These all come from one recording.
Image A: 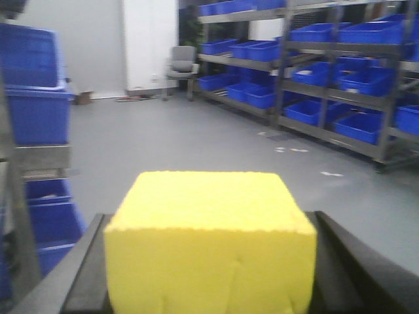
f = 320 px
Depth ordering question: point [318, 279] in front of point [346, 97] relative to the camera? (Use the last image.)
Yes.
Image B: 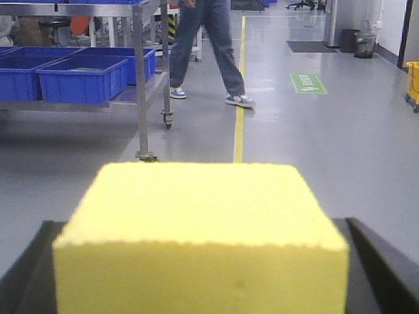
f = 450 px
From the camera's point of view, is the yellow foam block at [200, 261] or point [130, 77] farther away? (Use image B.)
Point [130, 77].
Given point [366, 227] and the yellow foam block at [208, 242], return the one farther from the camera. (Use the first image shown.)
Point [366, 227].
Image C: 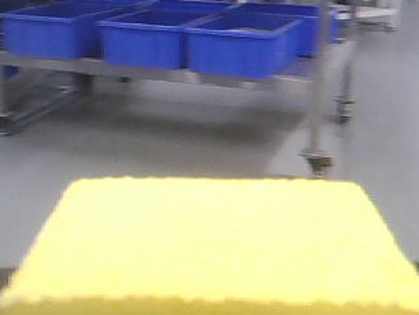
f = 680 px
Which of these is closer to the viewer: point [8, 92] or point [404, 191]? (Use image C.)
Point [404, 191].
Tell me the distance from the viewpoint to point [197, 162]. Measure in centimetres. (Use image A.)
267.5 centimeters.
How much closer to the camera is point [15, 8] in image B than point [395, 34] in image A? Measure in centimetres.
33.8 centimeters.
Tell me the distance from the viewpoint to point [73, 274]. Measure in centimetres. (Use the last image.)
8.0 centimeters.
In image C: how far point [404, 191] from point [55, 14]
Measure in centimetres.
165.6 centimeters.
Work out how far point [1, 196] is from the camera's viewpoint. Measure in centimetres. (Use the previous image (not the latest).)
212.6 centimeters.
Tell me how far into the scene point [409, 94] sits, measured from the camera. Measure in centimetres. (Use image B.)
340.4 centimeters.
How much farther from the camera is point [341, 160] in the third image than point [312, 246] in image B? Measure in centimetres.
261.5 centimeters.
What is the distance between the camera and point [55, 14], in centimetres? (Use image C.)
297.3 centimeters.
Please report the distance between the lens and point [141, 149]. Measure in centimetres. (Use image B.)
232.1 centimeters.
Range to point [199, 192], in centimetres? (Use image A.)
8.9 centimeters.
